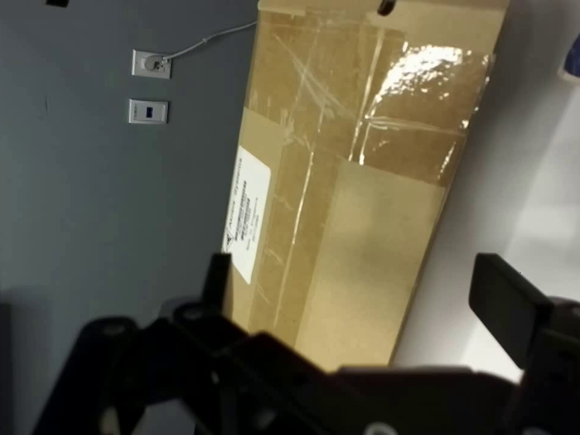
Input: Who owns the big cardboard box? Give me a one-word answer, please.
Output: Unknown
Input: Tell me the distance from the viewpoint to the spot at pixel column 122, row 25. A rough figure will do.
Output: About 1157 mm
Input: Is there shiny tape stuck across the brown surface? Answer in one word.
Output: Yes
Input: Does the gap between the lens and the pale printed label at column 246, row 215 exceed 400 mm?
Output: No
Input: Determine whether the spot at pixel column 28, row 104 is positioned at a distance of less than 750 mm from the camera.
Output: No
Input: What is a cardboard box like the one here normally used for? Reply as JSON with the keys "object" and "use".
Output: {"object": "cardboard box", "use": "storing or shipping items"}
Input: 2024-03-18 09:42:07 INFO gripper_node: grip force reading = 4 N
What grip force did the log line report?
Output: The log line reported a grip force of 4 N.
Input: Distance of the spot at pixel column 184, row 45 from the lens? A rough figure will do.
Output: About 1277 mm
